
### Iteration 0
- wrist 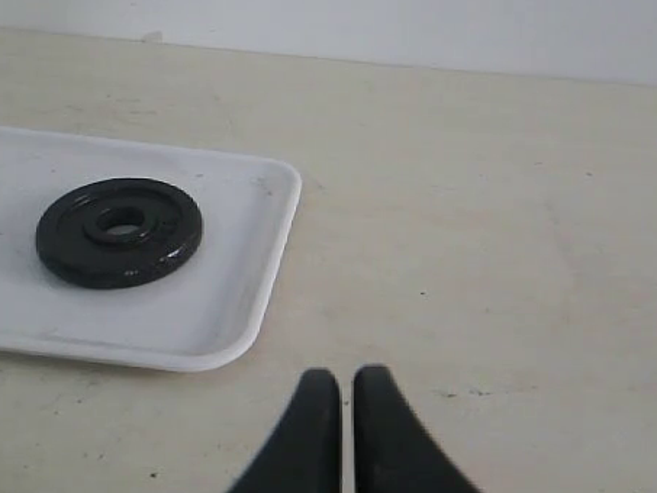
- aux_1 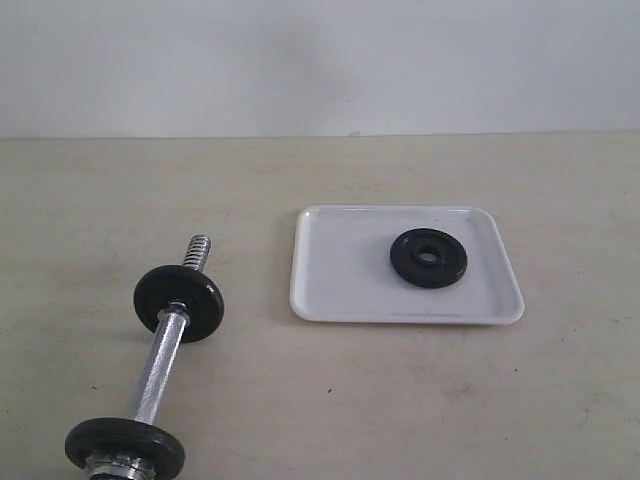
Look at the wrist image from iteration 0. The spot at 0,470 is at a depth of 30 cm.
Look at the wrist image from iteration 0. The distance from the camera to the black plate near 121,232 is 43 cm.

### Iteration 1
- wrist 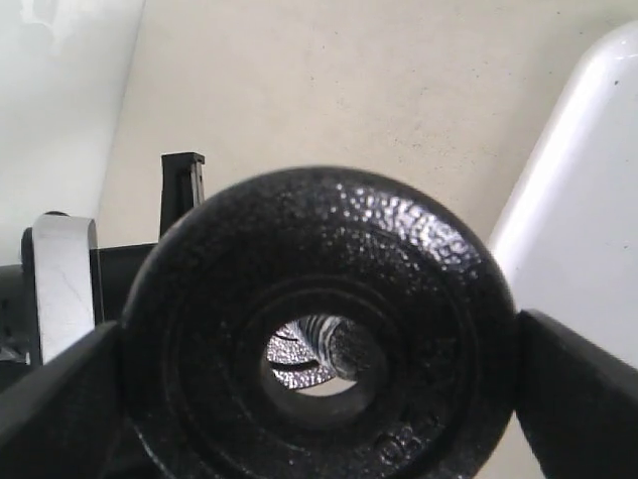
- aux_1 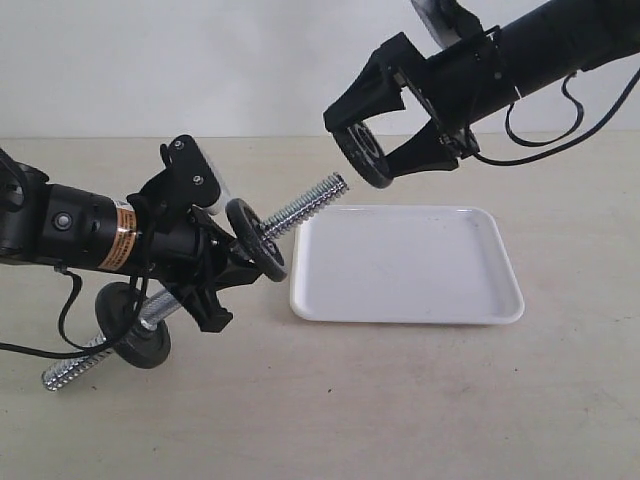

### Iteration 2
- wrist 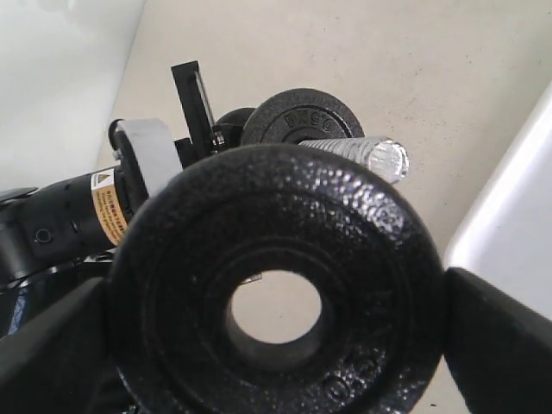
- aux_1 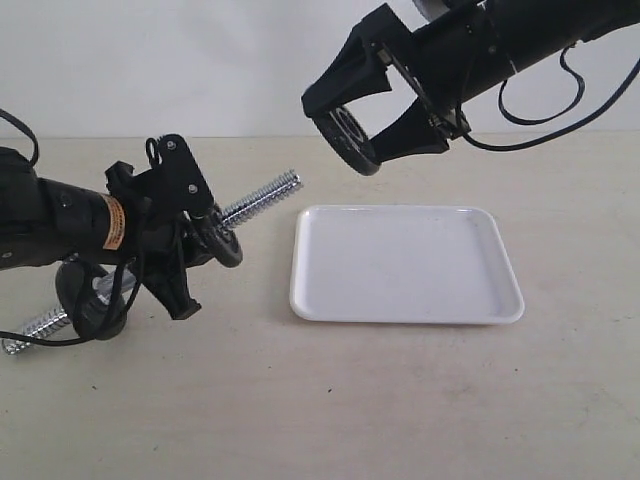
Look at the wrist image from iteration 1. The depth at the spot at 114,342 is 11 cm.
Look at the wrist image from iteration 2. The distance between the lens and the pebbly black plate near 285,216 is 11 cm.
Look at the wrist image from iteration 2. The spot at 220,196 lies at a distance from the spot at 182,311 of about 3 cm.
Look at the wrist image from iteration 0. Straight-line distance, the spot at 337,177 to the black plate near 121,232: 15 cm.
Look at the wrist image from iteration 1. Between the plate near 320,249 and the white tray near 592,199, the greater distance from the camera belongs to the white tray.
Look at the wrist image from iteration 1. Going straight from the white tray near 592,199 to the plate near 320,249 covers 21 cm.
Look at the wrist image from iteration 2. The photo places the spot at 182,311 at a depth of 11 cm.
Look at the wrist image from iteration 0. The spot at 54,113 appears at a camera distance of 55 cm.
